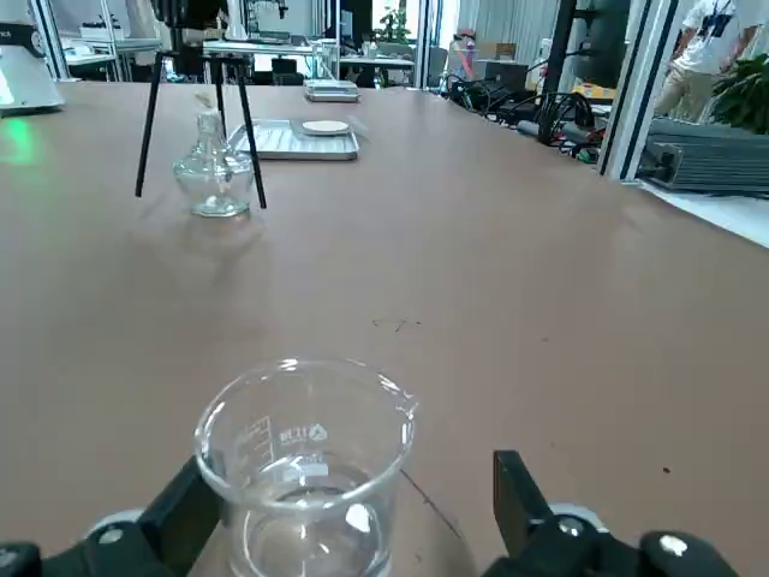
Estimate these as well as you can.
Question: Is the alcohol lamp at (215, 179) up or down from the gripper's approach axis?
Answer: You'd move up.

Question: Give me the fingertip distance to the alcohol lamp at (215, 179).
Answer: Around 36.2 cm, I'd say.

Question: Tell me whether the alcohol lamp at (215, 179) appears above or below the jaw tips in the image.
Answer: The alcohol lamp at (215, 179) appears above the jaw tips in the image.

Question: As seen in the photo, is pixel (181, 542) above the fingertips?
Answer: No.

